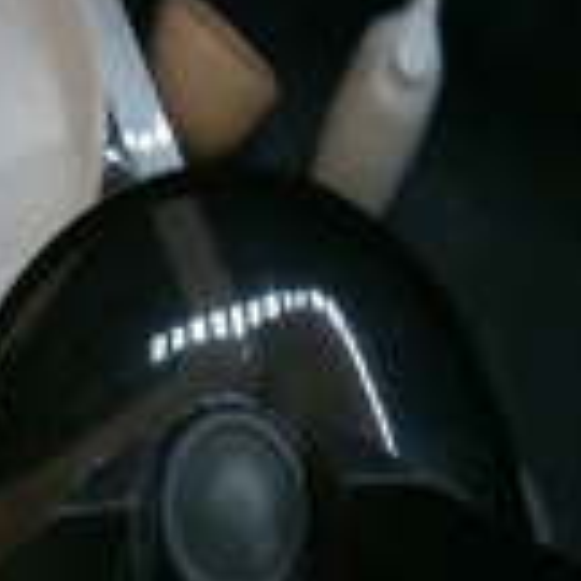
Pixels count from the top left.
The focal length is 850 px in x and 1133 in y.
**Question:** What's the straight distance from the surface at 8,153 over to the surface at 180,104? Answer in millimeters.
**Answer:** Approx. 55 mm

**Question:** What's the straight distance from the surface at 336,147 over to the surface at 443,153? Answer in millimeters.
**Answer:** Approx. 61 mm

**Question:** What's the straight distance from the surface at 524,196 over to the surface at 67,29? Answer in millimeters.
**Answer:** Approx. 172 mm

